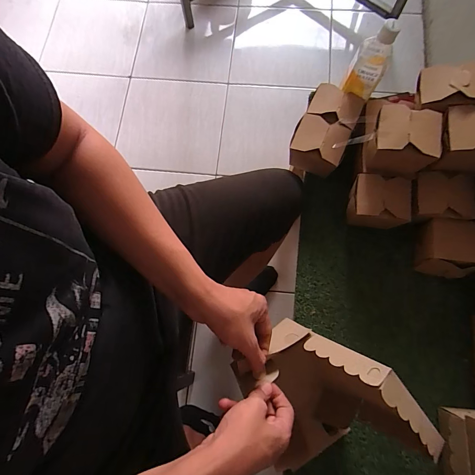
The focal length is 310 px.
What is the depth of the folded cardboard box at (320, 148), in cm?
61.9
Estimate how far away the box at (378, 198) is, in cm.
59.1
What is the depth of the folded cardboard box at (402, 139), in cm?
53.8
